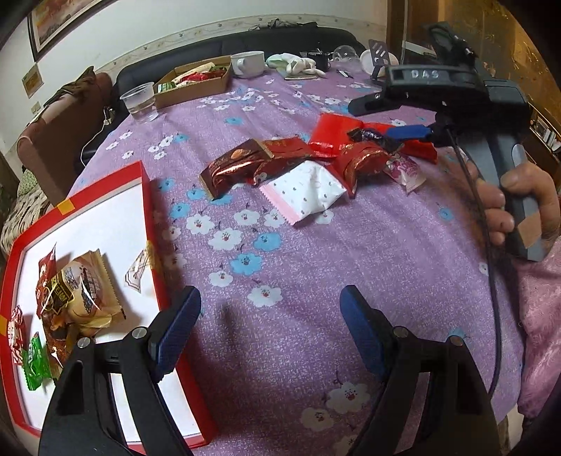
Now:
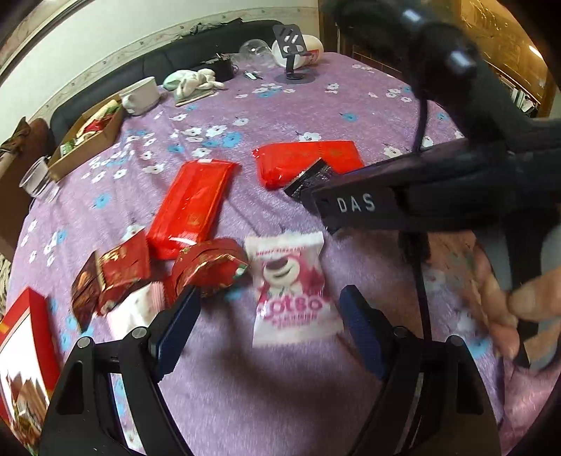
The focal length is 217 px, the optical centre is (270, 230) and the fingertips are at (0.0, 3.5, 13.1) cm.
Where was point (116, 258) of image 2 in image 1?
[279, 145]
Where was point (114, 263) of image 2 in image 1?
[278, 147]
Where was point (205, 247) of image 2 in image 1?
[366, 145]
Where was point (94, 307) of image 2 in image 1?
[243, 177]
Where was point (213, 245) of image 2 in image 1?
[371, 145]
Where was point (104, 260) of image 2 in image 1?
[267, 143]
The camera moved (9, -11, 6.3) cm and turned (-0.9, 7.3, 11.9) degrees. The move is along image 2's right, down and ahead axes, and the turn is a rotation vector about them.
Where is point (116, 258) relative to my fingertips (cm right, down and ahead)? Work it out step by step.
In image 1: (279, 145)
Lens distortion: too large to triangulate
Estimated depth ≈ 14.1 cm
Right of the camera ≈ -12.3 cm
Down from the camera ≈ 2.3 cm
Offset = (right, down, depth) - fingertips = (-12.3, 2.3, 14.1) - (0.0, 3.5, 13.1) = (-12.3, -1.2, 1.0) cm
Would closing now pinch that exact spot? no
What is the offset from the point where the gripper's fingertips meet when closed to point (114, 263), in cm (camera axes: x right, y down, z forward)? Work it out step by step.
In image 1: (278, 147)
Lens distortion: too large to triangulate
Estimated depth ≈ 13.8 cm
Right of the camera ≈ -12.3 cm
Down from the camera ≈ 2.7 cm
Offset = (right, down, depth) - fingertips = (-12.3, 2.7, 13.8) - (0.0, 3.5, 13.1) = (-12.3, -0.8, 0.7) cm
Would closing now pinch that exact spot? no
